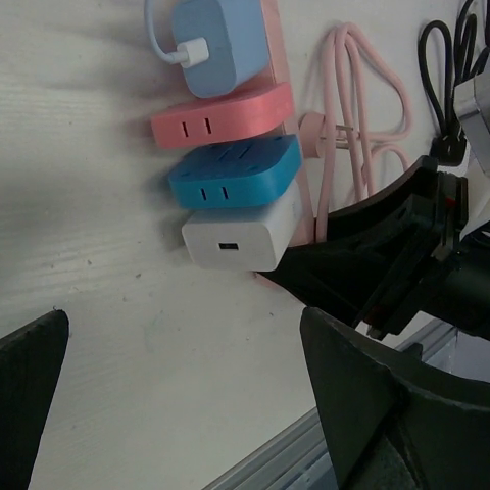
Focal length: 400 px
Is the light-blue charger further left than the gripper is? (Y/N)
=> N
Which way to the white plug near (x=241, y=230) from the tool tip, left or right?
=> Right
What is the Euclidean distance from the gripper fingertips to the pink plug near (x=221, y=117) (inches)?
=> 3.7in
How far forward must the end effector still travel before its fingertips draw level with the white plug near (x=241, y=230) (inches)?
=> 2.6in
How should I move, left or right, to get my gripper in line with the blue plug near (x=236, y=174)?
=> Right
